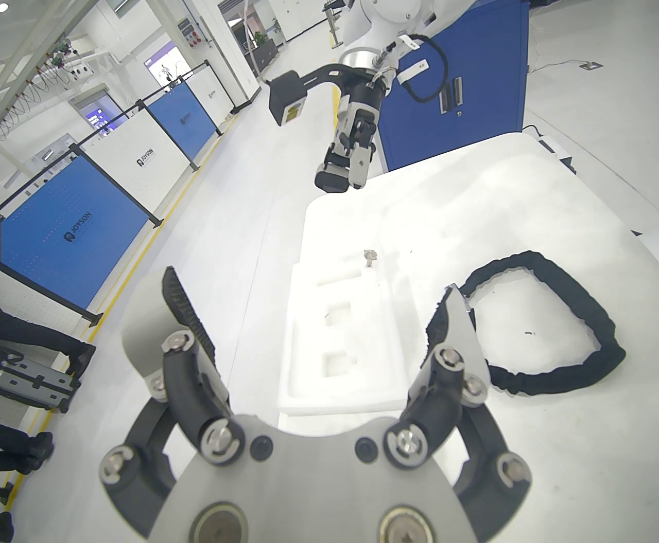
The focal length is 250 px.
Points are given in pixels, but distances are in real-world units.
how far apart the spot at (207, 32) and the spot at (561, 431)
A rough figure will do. 6.9 m
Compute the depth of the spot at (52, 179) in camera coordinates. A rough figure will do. About 2.2 m from the camera.
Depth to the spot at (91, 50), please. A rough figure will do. Estimated at 4.2 m.
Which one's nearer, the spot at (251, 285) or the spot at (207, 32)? The spot at (251, 285), by the look of it.
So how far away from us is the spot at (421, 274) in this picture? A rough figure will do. It's about 0.5 m away.
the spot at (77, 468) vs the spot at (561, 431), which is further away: Farther: the spot at (77, 468)
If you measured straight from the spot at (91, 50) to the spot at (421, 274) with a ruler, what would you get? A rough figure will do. Close to 7.4 m.
